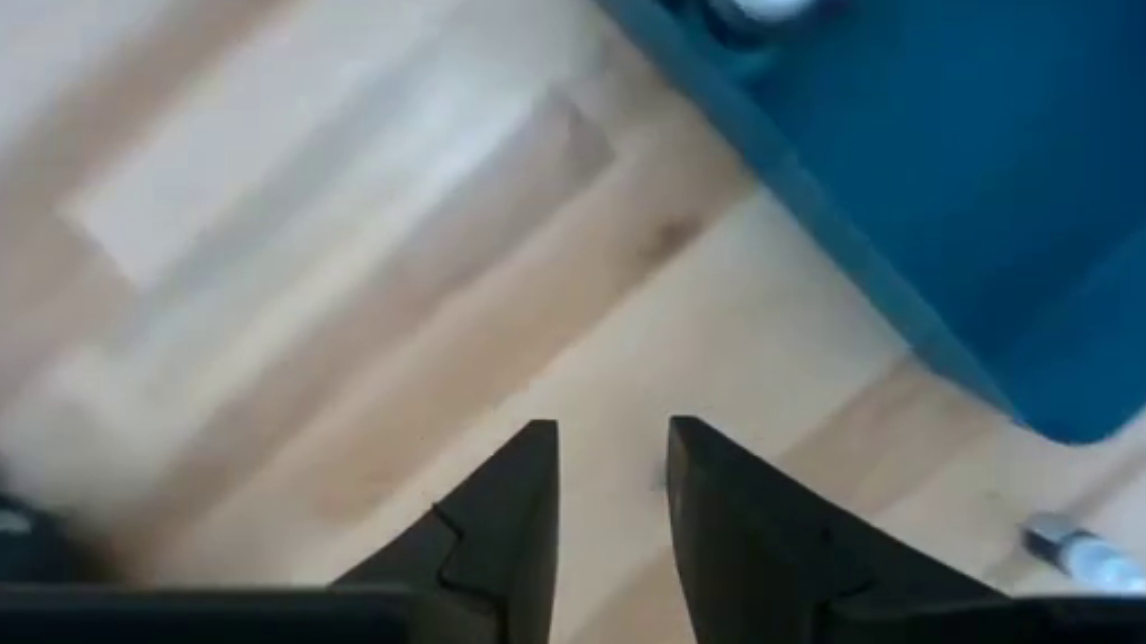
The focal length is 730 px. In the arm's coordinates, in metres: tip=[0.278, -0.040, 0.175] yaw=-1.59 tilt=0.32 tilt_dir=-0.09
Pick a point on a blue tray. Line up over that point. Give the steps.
Blue tray: at (999, 129)
Where the gripper would land: (568, 362)
Error right in the picture ≈ 0.168 m
Error up in the picture ≈ 0.091 m
Picture right, in the arm's axes = (cos(yaw), sin(yaw)) = (cos(-1.59), sin(-1.59)) = (-0.019, -1.000)
Picture up, in the arm's axes = (-sin(yaw), cos(yaw)) = (1.000, -0.019)
Move = error right · picture right + error up · picture up = 0.168 · (-0.019, -1.000) + 0.091 · (1.000, -0.019) = (0.088, -0.170) m
Goal = tip + move = (0.278, -0.040) + (0.088, -0.170) = (0.366, -0.210) m
Length of the move = √(0.088² + (-0.170)²) = 0.191 m
Already lined up (within 0.02 m)? 0.191 ≥ 0.02, so no
